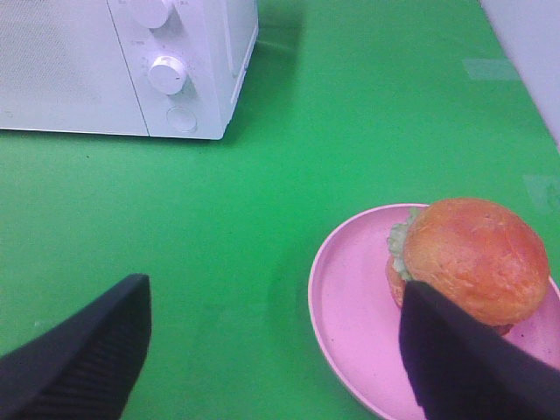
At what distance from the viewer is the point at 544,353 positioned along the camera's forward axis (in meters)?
0.351

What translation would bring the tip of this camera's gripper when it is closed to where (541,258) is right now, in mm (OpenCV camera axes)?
(173, 12, 175)

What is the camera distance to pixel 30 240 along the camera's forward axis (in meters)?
0.458

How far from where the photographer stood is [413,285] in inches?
4.48

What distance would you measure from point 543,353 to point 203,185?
0.362m

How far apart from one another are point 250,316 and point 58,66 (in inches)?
13.31

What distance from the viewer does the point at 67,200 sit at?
49.3 centimetres

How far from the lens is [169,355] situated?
0.371 meters

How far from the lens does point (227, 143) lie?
55.2 cm

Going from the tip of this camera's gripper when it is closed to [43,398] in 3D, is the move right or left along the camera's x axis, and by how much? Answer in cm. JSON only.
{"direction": "left", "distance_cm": 3.4}

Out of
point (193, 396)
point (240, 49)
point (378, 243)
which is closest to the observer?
point (193, 396)

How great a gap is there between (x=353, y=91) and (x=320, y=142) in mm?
120

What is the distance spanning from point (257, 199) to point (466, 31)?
0.489 m

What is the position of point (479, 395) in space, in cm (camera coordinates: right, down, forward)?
(3.7, 3.7, 8.2)

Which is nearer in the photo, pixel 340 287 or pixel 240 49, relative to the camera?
pixel 340 287

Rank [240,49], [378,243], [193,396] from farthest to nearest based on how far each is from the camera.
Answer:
[240,49] > [378,243] > [193,396]

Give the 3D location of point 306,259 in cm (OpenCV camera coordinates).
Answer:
(2.5, 6.4, 43.1)

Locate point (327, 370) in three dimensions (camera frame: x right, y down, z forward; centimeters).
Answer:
(3.8, 14.3, 35.8)

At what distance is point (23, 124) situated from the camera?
543 mm

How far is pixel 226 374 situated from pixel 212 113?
0.281m

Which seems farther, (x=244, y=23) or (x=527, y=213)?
(x=244, y=23)

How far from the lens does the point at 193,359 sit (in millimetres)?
368

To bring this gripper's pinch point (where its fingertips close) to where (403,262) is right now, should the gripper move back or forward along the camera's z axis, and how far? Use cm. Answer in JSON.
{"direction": "forward", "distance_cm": 21.7}

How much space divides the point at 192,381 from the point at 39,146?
0.375 meters

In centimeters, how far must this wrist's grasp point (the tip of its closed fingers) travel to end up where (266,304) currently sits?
28.7

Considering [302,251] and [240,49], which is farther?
[240,49]

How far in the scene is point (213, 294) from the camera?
40.7 cm
